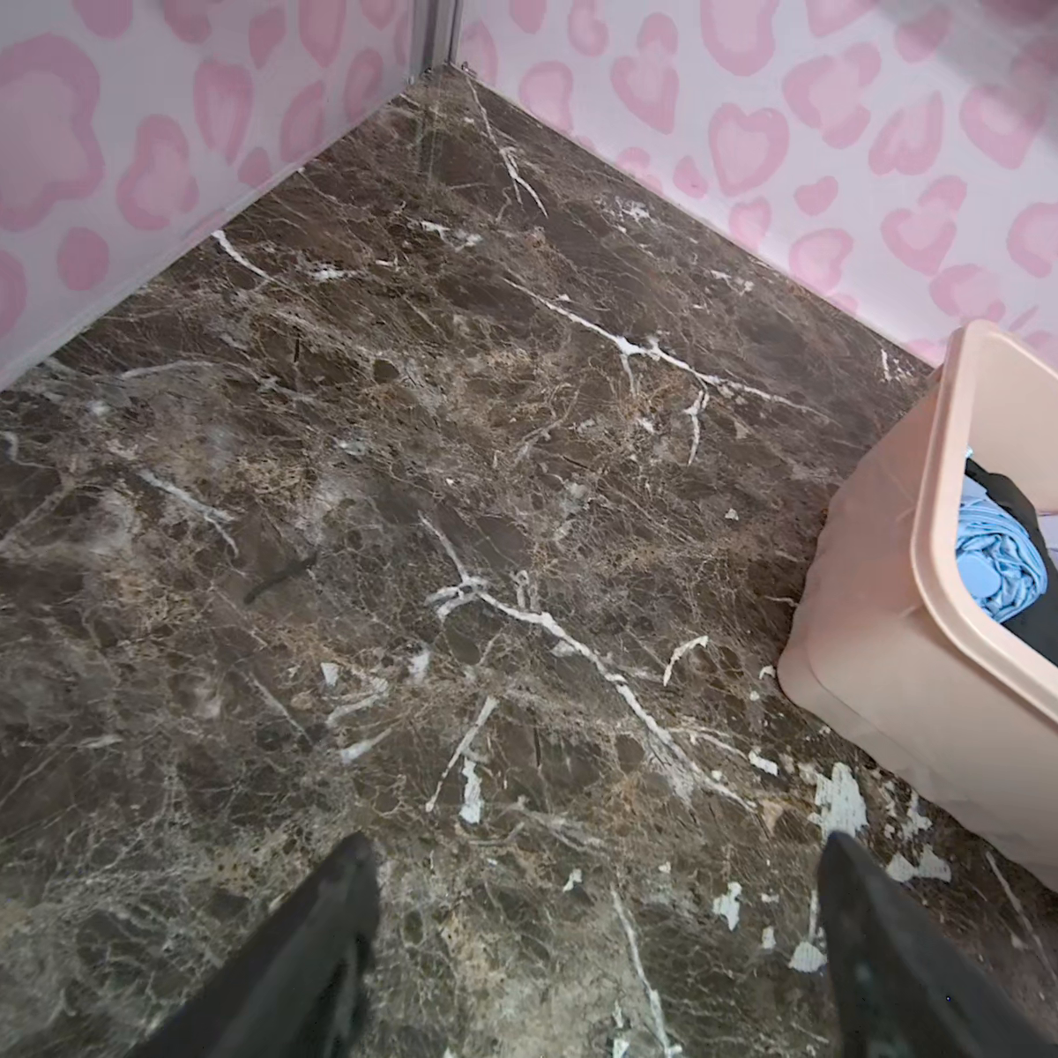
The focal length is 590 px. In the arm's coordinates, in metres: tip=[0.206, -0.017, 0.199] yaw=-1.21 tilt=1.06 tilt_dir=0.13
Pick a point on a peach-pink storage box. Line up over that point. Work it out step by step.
Peach-pink storage box: pixel (1050, 733)
Spot straight below the gripper: (419, 894)
Offset right in the picture: about 0.227 m
Offset up in the picture: about 0.051 m
Picture right, in the arm's axes = (cos(yaw), sin(yaw)) = (cos(-1.21), sin(-1.21)) = (0.353, -0.936)
Picture up, in the arm's axes = (-sin(yaw), cos(yaw)) = (0.936, 0.353)
Move = offset right * picture right + offset up * picture up = 0.227 * (0.353, -0.936) + 0.051 * (0.936, 0.353) = (0.128, -0.194) m
Target = tip + move = (0.206, -0.017) + (0.128, -0.194) = (0.334, -0.211) m
Distance to move = sqrt(0.128^2 + (-0.194)^2) = 0.232 m
Lined up already (within 0.02 m)? 0.232 >= 0.02, so no
